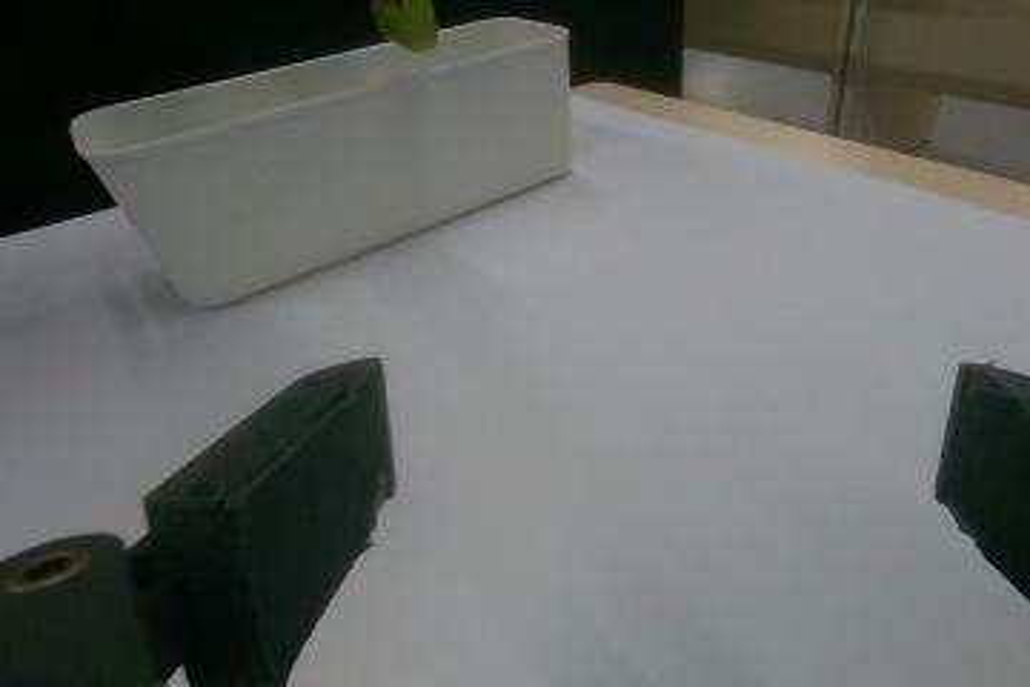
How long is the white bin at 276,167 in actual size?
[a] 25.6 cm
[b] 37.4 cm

a

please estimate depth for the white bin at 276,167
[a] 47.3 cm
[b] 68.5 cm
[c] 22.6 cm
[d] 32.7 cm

d

